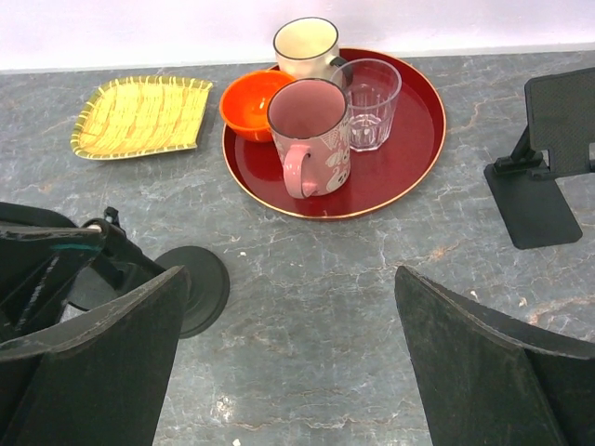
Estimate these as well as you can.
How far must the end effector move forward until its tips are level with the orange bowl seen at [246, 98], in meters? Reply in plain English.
Moving straight along its axis, the tool tip reaches the level of the orange bowl seen at [246, 98] after 0.390 meters.
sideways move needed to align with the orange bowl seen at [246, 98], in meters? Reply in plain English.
To be in line with the orange bowl seen at [246, 98], the fingertips should slide 0.065 meters to the left.
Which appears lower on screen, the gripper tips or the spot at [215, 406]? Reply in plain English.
The spot at [215, 406] is lower in the camera image.
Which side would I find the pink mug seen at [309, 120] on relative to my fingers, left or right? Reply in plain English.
In this image, the pink mug seen at [309, 120] sits on the gripper's right.
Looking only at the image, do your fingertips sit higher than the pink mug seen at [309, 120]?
No.
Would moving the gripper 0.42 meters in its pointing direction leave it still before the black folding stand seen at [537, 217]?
no
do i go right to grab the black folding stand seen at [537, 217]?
yes
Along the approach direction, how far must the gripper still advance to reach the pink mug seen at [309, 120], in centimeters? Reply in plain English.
The gripper's remaining advance to be level with the pink mug seen at [309, 120] is 29.7 centimeters.
